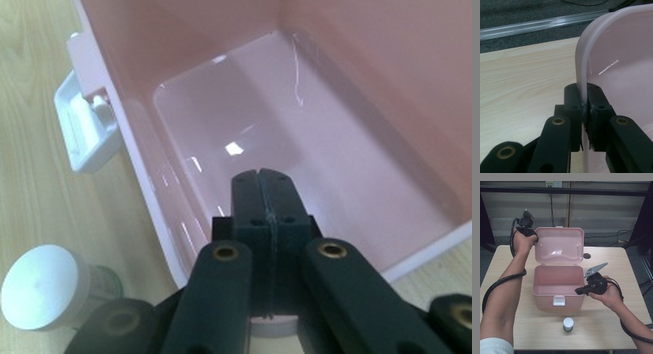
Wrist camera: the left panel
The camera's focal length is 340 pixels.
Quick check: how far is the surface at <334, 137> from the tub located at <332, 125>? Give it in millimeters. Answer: around 10 millimeters
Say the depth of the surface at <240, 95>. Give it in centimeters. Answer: around 26.0 centimeters
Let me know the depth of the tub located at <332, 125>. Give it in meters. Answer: around 0.239 meters
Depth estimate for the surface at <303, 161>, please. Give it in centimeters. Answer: around 23.0 centimeters
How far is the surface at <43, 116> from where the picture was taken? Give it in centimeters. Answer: around 28.2 centimeters
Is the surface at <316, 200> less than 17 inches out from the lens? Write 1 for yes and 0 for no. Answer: 1
